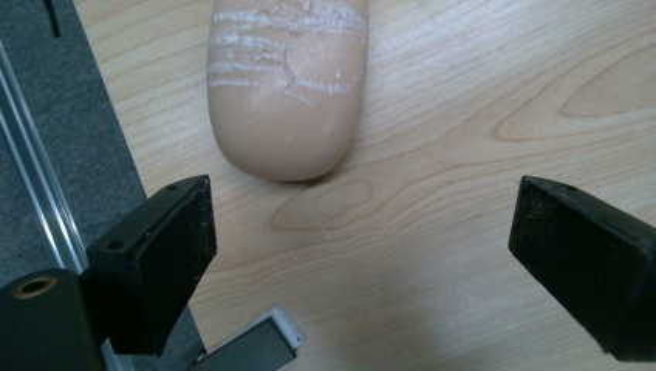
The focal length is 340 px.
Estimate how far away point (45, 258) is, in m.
0.867
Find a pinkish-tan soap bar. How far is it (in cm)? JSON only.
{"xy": [288, 50], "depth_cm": 11.2}
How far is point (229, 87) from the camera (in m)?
0.115
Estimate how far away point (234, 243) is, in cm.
14.4
